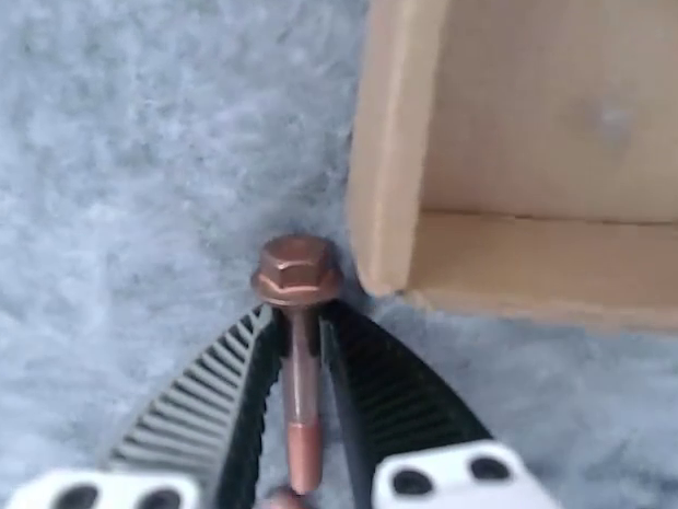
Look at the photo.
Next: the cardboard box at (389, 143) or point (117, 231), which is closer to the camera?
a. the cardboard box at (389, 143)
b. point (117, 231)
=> a. the cardboard box at (389, 143)
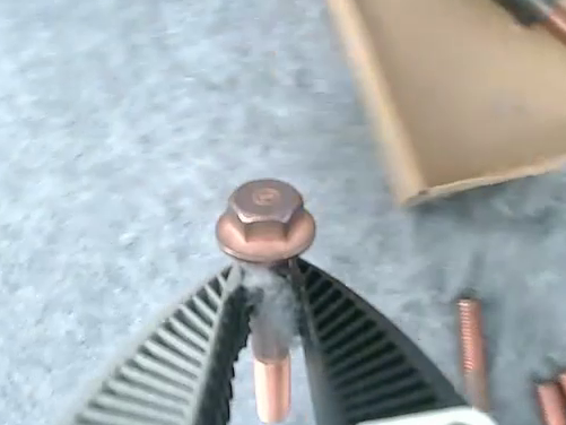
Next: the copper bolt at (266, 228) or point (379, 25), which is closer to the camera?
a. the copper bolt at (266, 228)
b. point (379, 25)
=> a. the copper bolt at (266, 228)
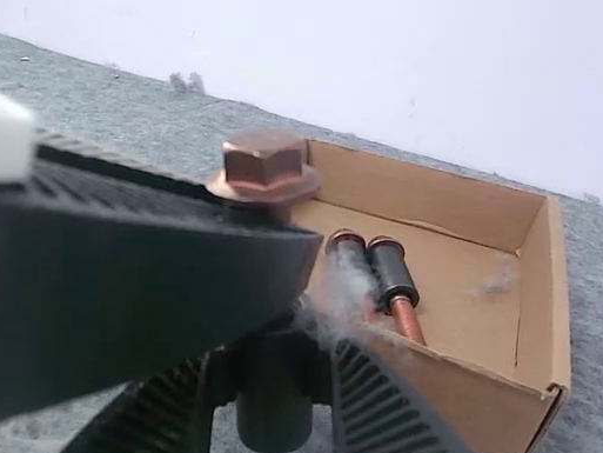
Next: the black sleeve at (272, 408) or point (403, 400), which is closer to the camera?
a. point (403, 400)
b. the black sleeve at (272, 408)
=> a. point (403, 400)
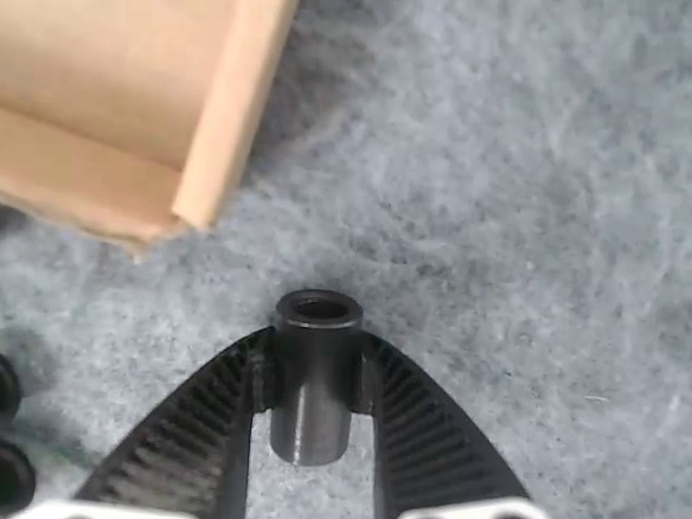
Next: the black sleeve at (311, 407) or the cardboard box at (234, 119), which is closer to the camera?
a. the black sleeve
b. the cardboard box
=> b. the cardboard box
